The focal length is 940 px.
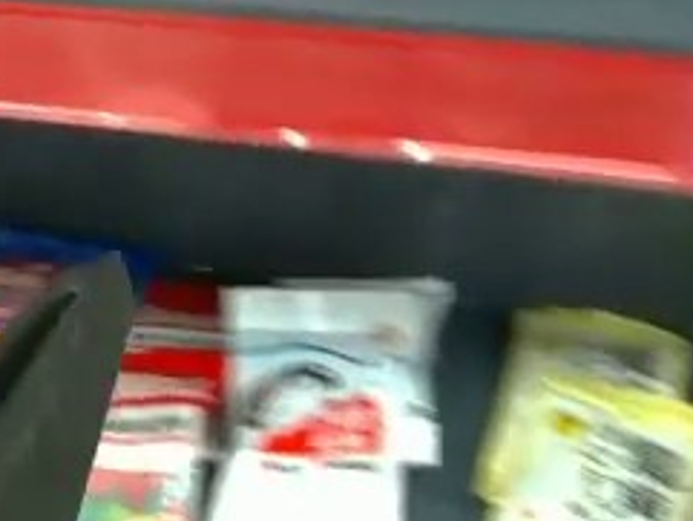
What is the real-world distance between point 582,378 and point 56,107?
48.4cm

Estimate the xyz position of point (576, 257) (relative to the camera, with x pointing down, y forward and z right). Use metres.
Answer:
(-0.001, 0.757, 0.188)

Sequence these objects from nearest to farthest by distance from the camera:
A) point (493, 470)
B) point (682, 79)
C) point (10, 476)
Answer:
point (10, 476)
point (682, 79)
point (493, 470)

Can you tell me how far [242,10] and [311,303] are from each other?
434 millimetres

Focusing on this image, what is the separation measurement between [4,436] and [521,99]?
0.24 meters

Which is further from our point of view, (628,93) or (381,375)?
(381,375)

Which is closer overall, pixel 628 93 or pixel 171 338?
pixel 628 93

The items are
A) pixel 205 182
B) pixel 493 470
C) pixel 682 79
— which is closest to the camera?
pixel 682 79

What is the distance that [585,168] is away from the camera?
30.5 cm

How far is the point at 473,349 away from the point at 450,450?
10.4 cm

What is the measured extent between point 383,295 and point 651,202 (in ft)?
0.71

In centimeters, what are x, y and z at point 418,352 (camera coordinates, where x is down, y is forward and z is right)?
(7.3, 73.2, 5.8)

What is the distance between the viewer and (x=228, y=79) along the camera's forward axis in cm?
32.9

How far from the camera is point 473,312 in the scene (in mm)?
798

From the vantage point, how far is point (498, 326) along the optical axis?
786 millimetres

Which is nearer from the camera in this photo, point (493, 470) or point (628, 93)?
point (628, 93)

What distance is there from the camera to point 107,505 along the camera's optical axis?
65.8 cm

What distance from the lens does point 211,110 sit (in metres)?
0.33

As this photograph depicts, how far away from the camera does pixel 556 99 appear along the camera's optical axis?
11.81 inches

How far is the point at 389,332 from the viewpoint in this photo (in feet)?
2.39

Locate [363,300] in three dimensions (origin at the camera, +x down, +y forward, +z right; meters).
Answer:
(0.033, 0.739, 0.016)

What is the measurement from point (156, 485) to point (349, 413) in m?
0.14

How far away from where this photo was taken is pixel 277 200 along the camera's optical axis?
0.80m
